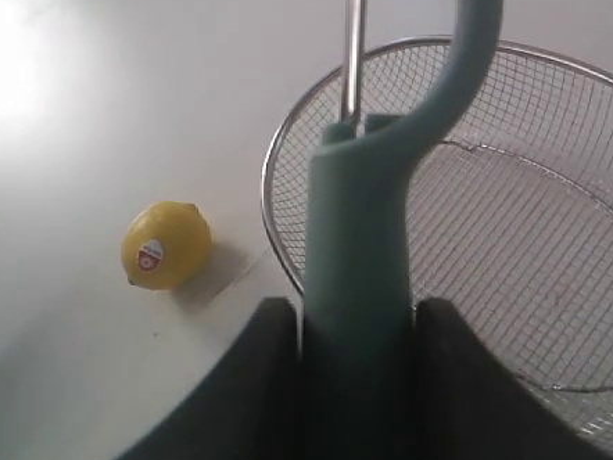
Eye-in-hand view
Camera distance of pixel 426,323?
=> 0.104 meters
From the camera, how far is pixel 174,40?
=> 0.644 meters
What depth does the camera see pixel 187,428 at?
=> 0.084 meters
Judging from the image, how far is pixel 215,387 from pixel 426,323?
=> 0.033 meters
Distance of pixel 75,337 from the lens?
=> 0.524 meters
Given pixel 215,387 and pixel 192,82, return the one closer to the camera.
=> pixel 215,387
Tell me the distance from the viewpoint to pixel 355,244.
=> 0.105 meters
